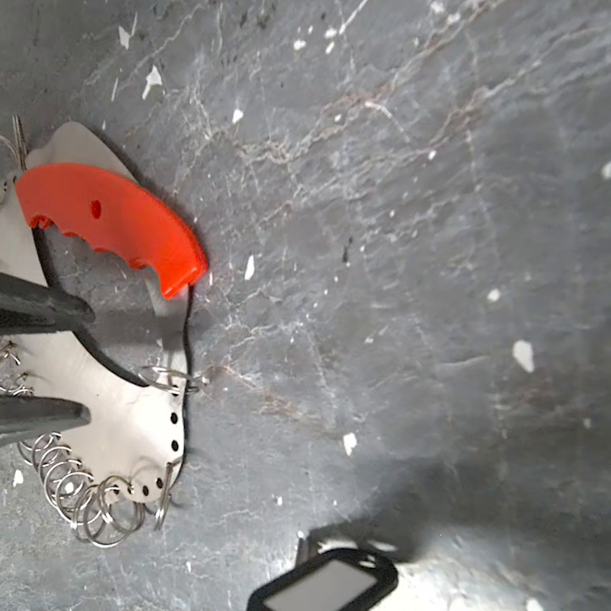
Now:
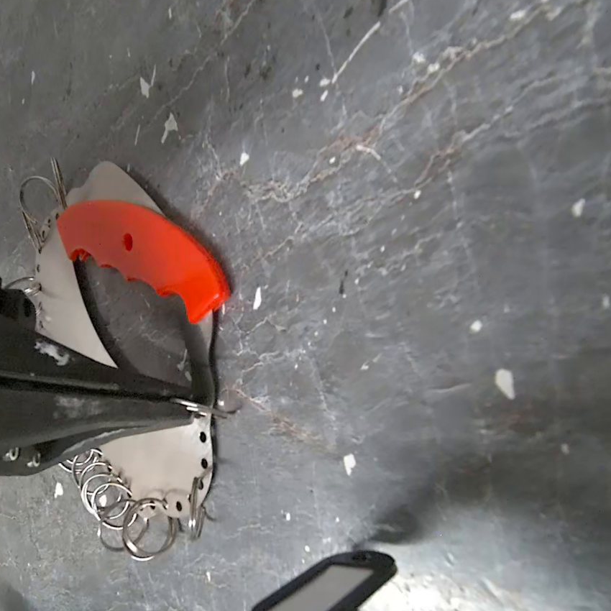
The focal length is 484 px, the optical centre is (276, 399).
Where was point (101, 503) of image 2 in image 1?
[66, 491]
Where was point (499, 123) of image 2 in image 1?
[525, 79]
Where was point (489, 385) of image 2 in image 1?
[507, 358]
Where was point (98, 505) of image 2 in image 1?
[63, 493]
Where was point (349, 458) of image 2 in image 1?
[350, 437]
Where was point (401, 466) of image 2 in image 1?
[407, 445]
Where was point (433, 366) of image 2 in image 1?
[445, 338]
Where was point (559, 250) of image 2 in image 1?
[587, 214]
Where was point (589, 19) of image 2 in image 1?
out of view
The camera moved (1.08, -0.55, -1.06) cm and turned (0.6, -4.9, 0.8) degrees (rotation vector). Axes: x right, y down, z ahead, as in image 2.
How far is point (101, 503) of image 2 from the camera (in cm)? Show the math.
Match in image 1: (66, 491)
Lens distortion: small, but non-square pixels can throw off triangulation
Estimated depth: about 25.2 cm
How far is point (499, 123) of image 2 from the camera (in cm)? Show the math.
Match in image 1: (525, 79)
Lens distortion: small, but non-square pixels can throw off triangulation
Estimated depth: about 11.2 cm
